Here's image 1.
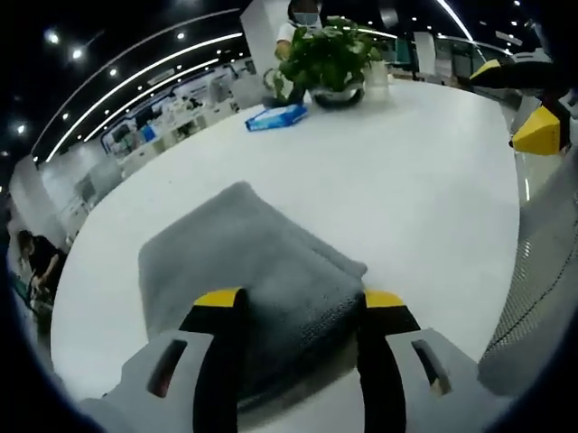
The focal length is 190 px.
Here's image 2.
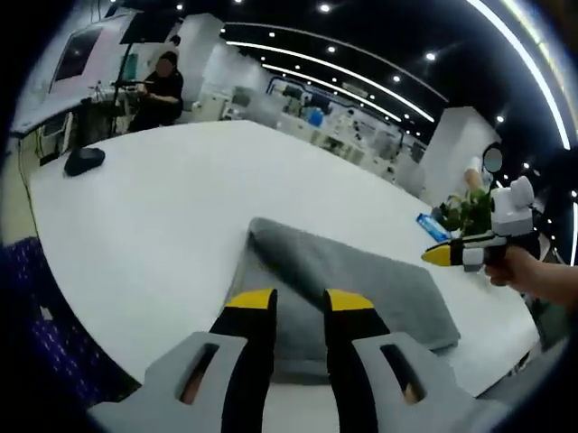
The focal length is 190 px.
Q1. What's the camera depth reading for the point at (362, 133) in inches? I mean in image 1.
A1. 15.9 inches

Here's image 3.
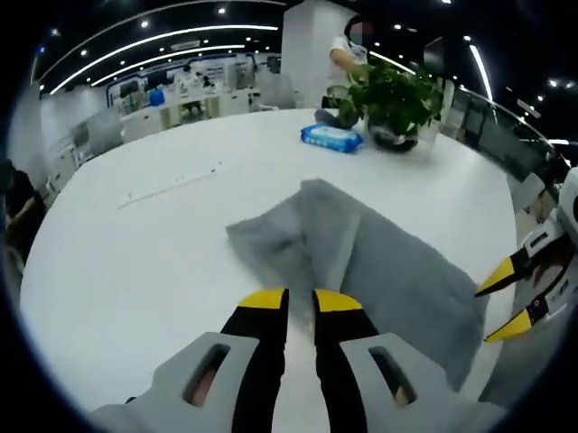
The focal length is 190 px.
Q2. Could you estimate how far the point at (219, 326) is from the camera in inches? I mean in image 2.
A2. 2.8 inches

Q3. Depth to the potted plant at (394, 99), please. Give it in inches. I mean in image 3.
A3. 17.4 inches

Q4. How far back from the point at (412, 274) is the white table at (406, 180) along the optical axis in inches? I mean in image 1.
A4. 3.8 inches

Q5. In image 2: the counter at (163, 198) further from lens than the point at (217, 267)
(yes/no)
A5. Yes

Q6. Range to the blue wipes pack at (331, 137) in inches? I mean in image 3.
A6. 20.0 inches

